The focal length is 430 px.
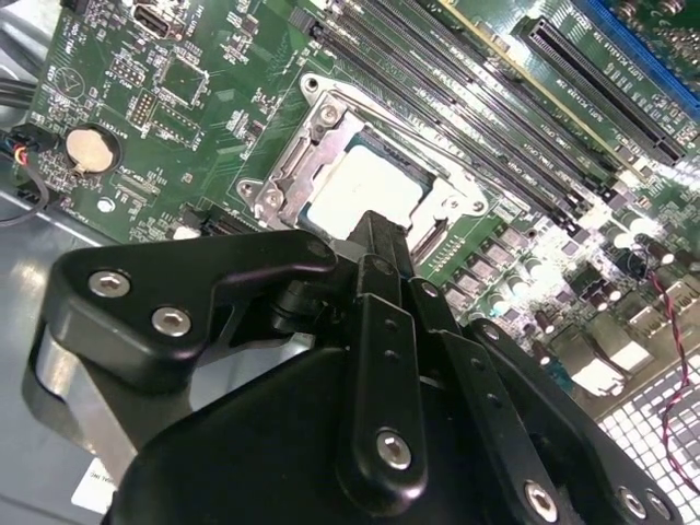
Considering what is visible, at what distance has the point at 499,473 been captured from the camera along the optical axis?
0.07 metres

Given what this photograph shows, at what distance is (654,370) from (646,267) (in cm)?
5.3

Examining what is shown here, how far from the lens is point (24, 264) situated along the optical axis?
0.18 metres

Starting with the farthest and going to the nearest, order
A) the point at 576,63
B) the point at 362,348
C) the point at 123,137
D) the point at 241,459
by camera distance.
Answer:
1. the point at 123,137
2. the point at 576,63
3. the point at 362,348
4. the point at 241,459

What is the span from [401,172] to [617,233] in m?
0.11

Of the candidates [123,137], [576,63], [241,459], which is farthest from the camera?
[123,137]

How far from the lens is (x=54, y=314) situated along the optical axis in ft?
0.22

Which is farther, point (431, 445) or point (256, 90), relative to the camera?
point (256, 90)

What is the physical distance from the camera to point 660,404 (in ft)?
0.67

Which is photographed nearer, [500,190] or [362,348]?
[362,348]

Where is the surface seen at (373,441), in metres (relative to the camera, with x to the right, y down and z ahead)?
(0.004, 0.026, 0.063)

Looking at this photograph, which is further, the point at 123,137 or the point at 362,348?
the point at 123,137

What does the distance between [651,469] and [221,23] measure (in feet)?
0.88

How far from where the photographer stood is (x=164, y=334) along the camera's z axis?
6.8 centimetres

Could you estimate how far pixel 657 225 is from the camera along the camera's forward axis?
0.699 ft

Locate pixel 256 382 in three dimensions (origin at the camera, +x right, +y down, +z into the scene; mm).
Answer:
(-16, 21, 74)

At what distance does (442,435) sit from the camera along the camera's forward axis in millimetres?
79

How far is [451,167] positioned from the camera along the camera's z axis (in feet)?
0.65

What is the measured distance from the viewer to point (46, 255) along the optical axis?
0.19 metres

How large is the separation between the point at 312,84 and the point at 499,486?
6.56 inches

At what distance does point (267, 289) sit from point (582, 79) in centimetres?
15.8

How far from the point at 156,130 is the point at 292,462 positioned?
17.7cm

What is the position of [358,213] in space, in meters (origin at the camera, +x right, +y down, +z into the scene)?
(0.005, -0.022, 0.203)
